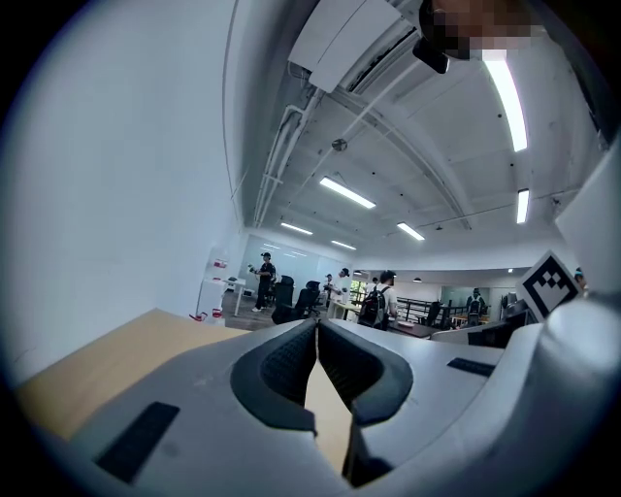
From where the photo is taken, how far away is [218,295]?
1678mm

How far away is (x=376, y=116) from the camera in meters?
1.325

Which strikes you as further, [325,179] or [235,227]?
[235,227]

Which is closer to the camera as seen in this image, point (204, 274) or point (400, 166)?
point (204, 274)

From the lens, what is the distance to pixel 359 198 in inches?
96.03

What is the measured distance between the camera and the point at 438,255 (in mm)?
3728

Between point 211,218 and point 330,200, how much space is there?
11.044ft

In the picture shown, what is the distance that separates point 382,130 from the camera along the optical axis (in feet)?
5.385

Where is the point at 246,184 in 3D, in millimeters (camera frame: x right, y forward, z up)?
(-1378, 2769, 1306)

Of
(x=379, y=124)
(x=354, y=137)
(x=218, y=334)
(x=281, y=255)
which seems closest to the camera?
(x=218, y=334)

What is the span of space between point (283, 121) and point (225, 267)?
1.913m

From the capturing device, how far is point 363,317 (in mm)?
1753

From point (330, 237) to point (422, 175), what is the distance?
11.825 ft

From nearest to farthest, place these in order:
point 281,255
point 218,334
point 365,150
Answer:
1. point 218,334
2. point 365,150
3. point 281,255

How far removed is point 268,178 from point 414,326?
324.1cm

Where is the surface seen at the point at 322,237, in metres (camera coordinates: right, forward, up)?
(0.344, 5.224, 0.361)

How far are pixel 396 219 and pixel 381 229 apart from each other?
34.27 inches

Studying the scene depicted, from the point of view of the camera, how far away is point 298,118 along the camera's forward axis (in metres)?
1.327

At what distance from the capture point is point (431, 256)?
3889mm

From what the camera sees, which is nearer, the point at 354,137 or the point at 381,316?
the point at 381,316

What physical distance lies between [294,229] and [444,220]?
4611 millimetres

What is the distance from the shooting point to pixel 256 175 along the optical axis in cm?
306.6

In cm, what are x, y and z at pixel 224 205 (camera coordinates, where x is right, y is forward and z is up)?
(-117.9, 174.3, 56.3)
